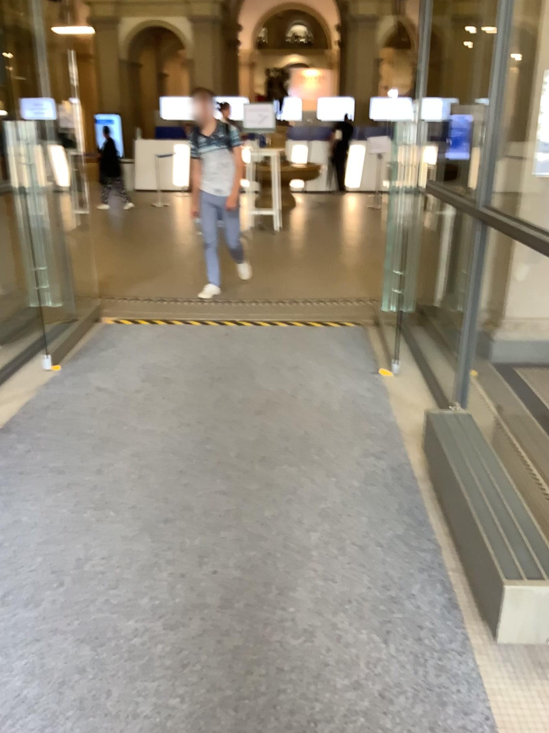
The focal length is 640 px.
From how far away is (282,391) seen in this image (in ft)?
12.7

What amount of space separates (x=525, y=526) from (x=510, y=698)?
0.52m

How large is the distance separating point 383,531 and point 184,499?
2.82 feet

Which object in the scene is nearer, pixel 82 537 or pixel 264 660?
pixel 264 660

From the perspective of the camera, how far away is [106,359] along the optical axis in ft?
14.4

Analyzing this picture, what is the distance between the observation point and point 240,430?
3.37 meters

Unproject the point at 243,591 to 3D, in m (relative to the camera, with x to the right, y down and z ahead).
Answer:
(-0.11, 0.78, 2.20)

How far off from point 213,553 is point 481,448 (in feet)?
3.72

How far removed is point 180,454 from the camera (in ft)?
10.3

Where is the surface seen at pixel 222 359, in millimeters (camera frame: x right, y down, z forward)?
(-358, -49, 4393)

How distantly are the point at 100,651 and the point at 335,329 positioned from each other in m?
3.39

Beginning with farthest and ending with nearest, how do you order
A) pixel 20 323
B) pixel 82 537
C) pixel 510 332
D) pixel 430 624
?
pixel 20 323 > pixel 510 332 > pixel 82 537 > pixel 430 624

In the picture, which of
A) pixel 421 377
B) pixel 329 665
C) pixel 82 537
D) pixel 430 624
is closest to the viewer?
pixel 329 665

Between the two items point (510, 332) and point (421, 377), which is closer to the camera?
point (421, 377)

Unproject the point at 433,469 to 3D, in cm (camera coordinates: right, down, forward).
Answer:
(63, 41, 252)

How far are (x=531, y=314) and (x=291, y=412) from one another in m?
1.90

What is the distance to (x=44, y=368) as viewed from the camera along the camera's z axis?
4.21 meters

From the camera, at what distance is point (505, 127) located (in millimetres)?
3992

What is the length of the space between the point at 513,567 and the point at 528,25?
3324 millimetres

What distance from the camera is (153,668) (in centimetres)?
189

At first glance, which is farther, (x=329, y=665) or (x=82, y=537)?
(x=82, y=537)

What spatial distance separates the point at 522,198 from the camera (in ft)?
13.4

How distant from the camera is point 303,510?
2663mm
